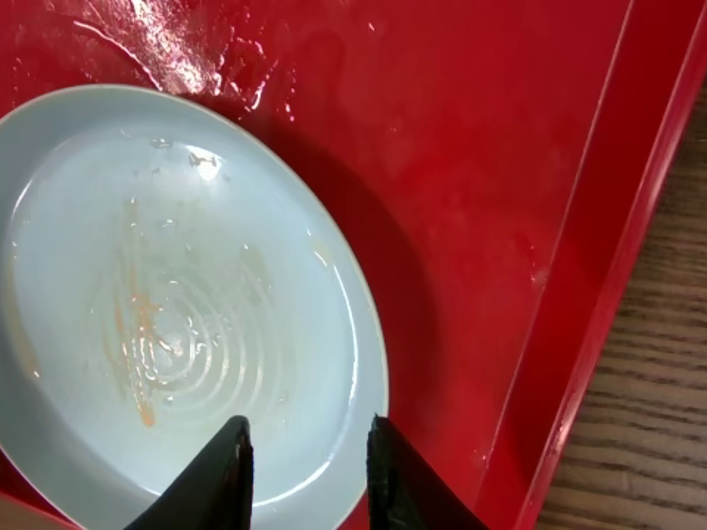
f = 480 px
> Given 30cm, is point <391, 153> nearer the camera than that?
yes
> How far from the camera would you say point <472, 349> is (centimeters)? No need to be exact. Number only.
16
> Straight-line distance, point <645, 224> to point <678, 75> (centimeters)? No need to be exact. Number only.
4
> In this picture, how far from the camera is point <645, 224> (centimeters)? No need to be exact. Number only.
13
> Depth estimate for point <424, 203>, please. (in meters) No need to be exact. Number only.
0.15
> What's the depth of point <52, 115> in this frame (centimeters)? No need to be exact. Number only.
15
